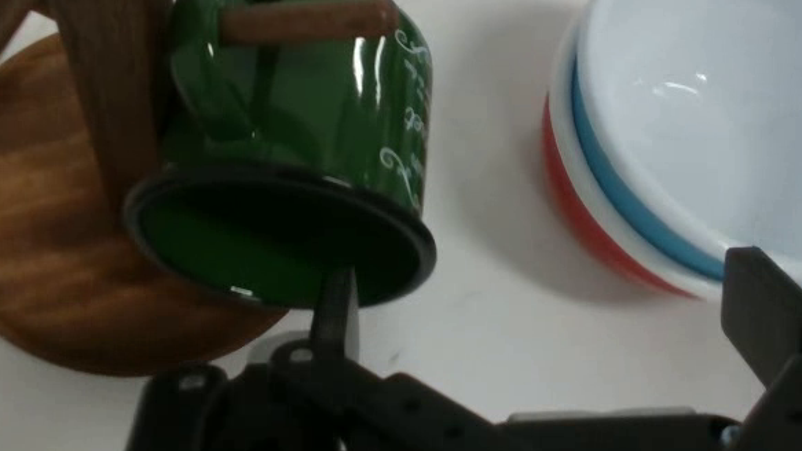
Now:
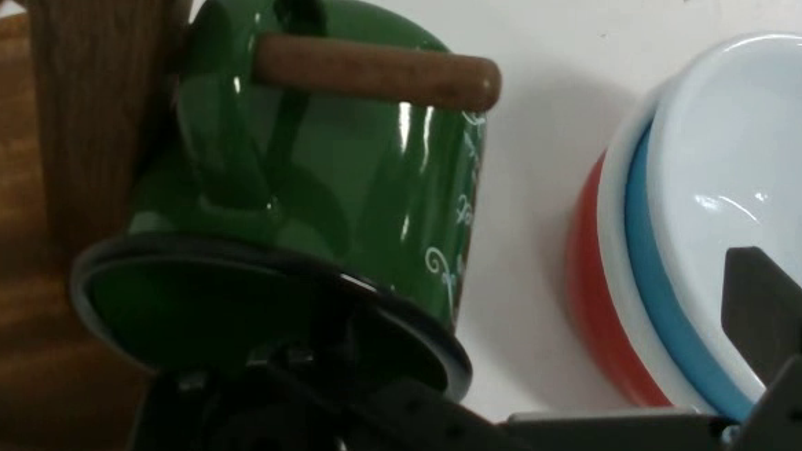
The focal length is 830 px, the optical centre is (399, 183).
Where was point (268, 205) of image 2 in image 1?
[253, 134]
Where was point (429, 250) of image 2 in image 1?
[383, 151]
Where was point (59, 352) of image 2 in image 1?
[134, 293]
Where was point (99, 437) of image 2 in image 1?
[176, 353]
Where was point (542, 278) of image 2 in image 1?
[527, 181]
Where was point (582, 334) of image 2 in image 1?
[567, 222]
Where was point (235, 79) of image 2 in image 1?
[208, 44]
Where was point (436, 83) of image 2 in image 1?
[347, 20]
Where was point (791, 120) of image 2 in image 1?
[718, 7]
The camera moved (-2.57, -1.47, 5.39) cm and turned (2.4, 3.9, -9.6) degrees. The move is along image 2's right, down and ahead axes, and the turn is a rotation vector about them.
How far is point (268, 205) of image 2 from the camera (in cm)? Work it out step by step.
Match in image 1: (253, 134)
Lens distortion: small
With the camera's turn undone = (253, 134) rotated by (-2.4, -3.9, 9.6) degrees = (202, 140)
Parallax in x = 202 - 268 = -66 px
Pixels from centre = 202 - 399 = -197 px
Depth = (focal length * move right - pixels from centre * move ahead) / parallax = (830 * (-2.57) - (-197) * 5.39) / (-66) = (-2133.1 - (-1061.83)) / (-66) = -1071.27 / (-66) = 16.2 cm
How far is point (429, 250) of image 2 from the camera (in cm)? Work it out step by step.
Match in image 1: (383, 151)
Lens distortion: small
With the camera's turn undone = (383, 151) rotated by (-2.4, -3.9, 9.6) degrees = (329, 179)
Parallax in x = 329 - 429 = -100 px
Pixels from centre = 329 - 399 = -70 px
Depth = (focal length * move right - pixels from centre * move ahead) / parallax = (830 * (-2.57) - (-70) * 5.39) / (-100) = (-2133.1 - (-377.3)) / (-100) = -1755.8 / (-100) = 17.6 cm
